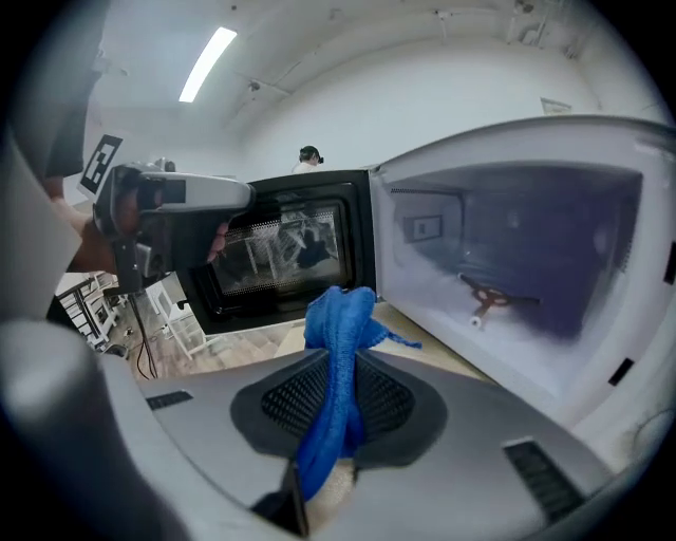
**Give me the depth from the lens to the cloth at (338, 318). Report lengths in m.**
0.112 metres

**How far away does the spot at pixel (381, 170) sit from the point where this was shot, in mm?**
213 millimetres

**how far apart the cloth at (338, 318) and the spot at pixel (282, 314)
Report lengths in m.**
0.192 metres

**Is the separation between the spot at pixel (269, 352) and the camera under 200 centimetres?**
Yes

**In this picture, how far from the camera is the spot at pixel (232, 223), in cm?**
21.3 centimetres

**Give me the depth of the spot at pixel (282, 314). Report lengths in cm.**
26.9 centimetres

